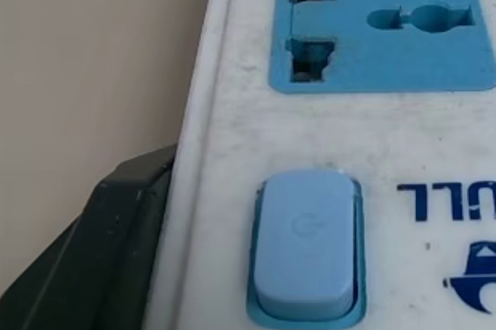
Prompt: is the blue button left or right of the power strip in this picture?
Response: Left

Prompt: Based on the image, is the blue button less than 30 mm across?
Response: Yep

